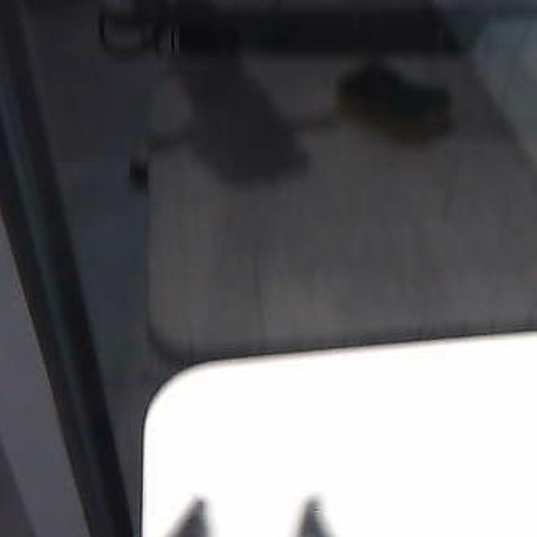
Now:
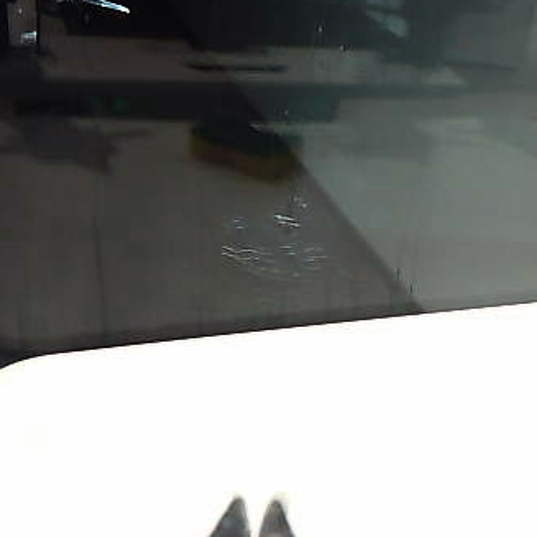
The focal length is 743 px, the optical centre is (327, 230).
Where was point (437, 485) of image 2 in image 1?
out of view
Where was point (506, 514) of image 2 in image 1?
out of view
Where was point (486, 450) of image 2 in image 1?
out of view
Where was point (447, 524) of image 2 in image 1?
out of view
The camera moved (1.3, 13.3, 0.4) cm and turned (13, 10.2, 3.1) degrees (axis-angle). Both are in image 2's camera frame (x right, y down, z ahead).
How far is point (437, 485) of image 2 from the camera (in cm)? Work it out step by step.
In image 1: out of view, so can't triangulate
Depth ~ 38.6 cm
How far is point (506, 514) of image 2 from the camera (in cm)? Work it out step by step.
In image 1: out of view, so can't triangulate
Depth ~ 37.3 cm
